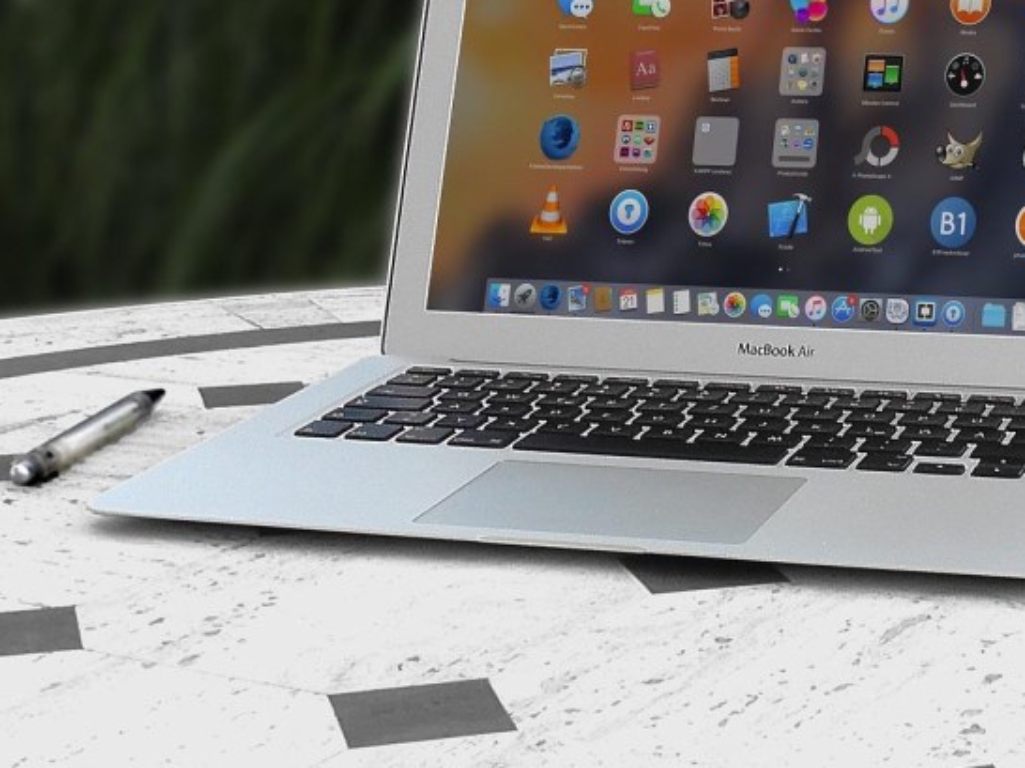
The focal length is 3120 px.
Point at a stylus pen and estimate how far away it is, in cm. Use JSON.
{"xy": [83, 438], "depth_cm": 110.4}
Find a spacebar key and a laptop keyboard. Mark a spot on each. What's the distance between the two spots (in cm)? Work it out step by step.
Spacebar key: at (654, 449), depth ≈ 106.0 cm
Laptop keyboard: at (731, 423), depth ≈ 108.8 cm
Gap across the image ≈ 2.6 cm
Depth gap = 108.8 - 106.0 = 2.8 cm
Straight-line distance = √(gap across the image² + depth gap²) = √(2.6² + 2.8²) = 3.8 cm
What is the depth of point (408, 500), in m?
1.012
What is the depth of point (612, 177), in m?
1.180
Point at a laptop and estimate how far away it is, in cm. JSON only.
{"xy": [787, 211], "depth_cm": 116.4}
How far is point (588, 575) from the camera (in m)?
0.972
